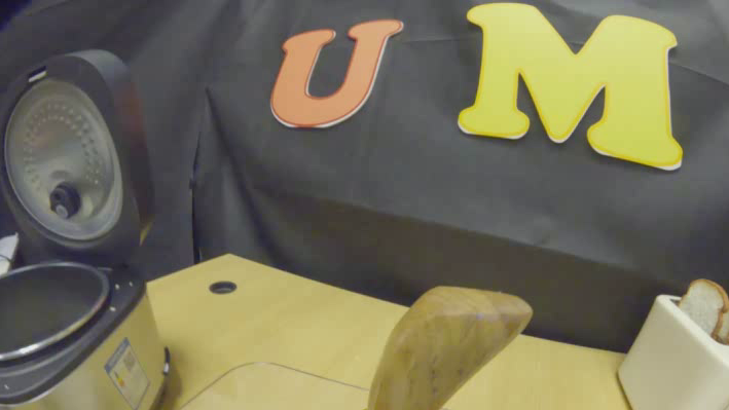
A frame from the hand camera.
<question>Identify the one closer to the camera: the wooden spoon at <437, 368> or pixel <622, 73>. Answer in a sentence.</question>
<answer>That would be the wooden spoon at <437, 368>.</answer>
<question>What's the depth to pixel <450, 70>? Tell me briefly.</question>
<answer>Roughly 55.9 cm.</answer>
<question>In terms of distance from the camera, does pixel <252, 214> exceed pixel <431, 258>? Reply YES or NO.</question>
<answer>YES</answer>
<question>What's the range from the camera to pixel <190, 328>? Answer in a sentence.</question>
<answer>That's 43.2 cm.</answer>
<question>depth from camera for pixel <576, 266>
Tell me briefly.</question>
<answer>Maybe 43.5 cm.</answer>
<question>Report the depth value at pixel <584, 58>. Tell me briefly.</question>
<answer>Close to 41.0 cm.</answer>
